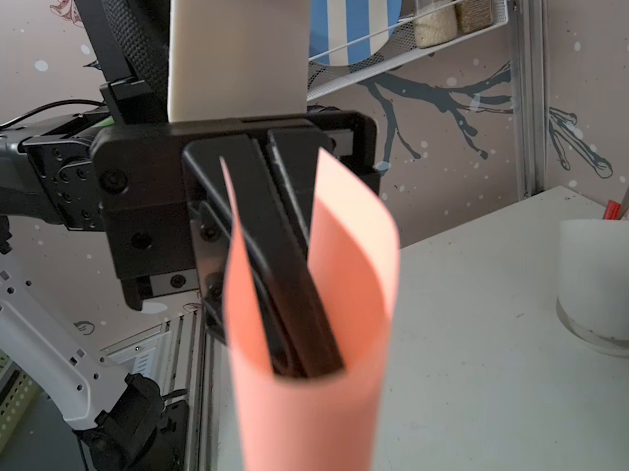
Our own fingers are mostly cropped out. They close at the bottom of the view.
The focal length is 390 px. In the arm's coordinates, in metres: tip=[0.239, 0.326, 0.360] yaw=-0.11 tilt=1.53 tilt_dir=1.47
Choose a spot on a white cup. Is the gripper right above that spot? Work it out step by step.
White cup: pixel (622, 259)
Going straight down, the gripper lands: below the image
Error right in the image: about 0.277 m
Error up in the image: about 0.270 m
Image right, in the arm's axes = (cos(yaw), sin(yaw)) = (cos(-0.11), sin(-0.11)) = (0.994, -0.110)
Image up, in the arm's axes = (-sin(yaw), cos(yaw)) = (0.110, 0.994)
Move = error right * image right + error up * image up = 0.277 * (0.994, -0.110) + 0.270 * (0.110, 0.994) = (0.305, 0.238) m
Target = tip + move = (0.239, 0.326) + (0.305, 0.238) = (0.544, 0.564) m
Length of the move = sqrt(0.305^2 + 0.238^2) = 0.387 m
Lined up (within 0.02 m)? 0.387 >= 0.02, so no
